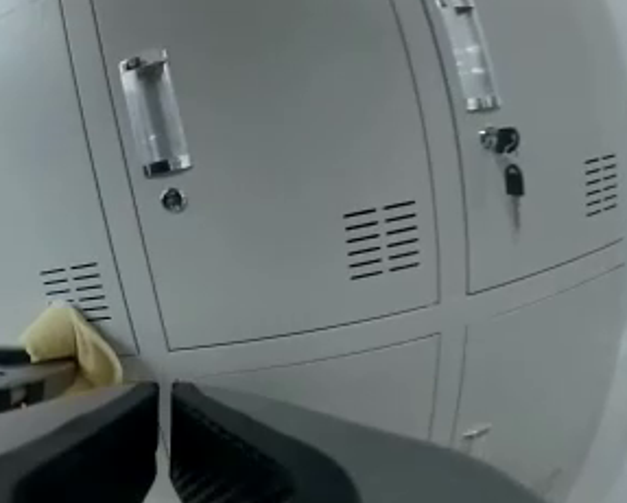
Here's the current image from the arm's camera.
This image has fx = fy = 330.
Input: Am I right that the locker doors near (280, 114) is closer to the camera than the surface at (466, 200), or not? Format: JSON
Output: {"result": true}
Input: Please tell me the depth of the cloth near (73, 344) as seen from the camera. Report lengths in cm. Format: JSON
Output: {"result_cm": 24.9}
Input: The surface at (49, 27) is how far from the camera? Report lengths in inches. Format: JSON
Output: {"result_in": 7.7}
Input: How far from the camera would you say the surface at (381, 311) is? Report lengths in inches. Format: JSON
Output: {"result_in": 12.8}
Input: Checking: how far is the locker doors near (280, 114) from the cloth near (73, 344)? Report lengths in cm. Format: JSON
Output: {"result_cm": 28.5}
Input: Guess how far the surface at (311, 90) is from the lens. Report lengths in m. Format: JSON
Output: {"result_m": 0.267}
